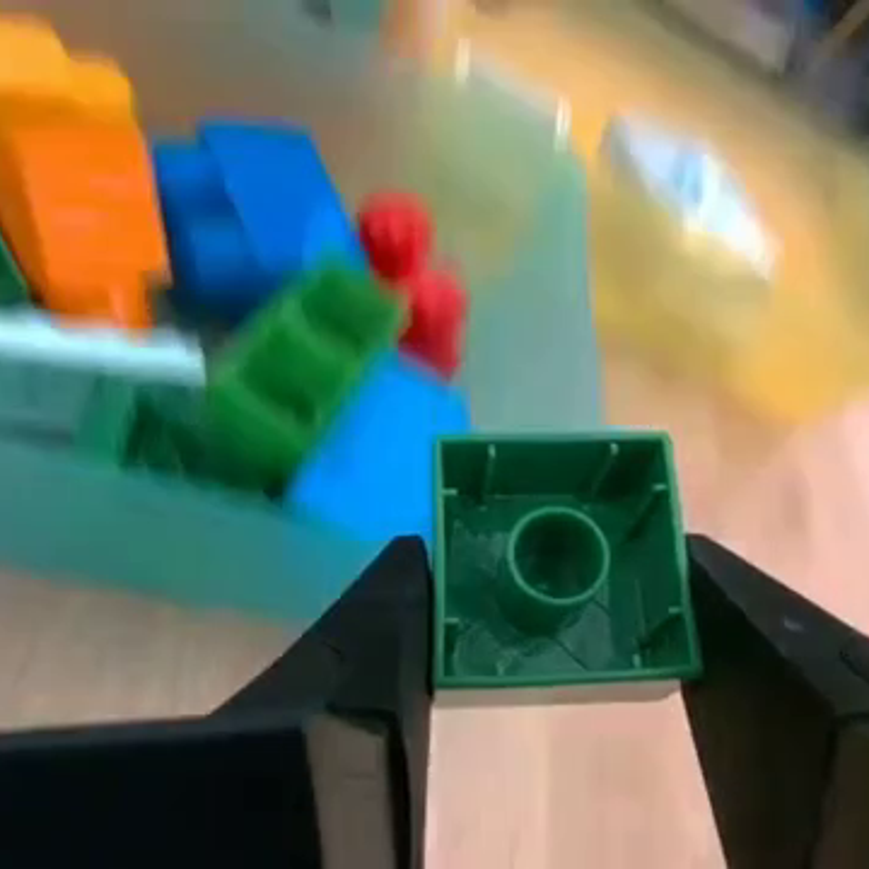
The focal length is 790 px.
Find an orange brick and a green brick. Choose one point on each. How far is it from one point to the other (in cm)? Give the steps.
Orange brick: pixel (80, 220), depth ≈ 19.3 cm
Green brick: pixel (563, 614), depth ≈ 9.9 cm
Difference across the image ≈ 13.4 cm
Depth difference = 19.3 - 9.9 = 9.4 cm
Total distance = sqrt(difference across the image^2 + depth difference^2) = sqrt(13.4^2 + 9.4^2) = 16.4 cm
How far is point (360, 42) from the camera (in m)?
0.26
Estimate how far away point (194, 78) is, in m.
0.26
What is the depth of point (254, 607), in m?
0.20
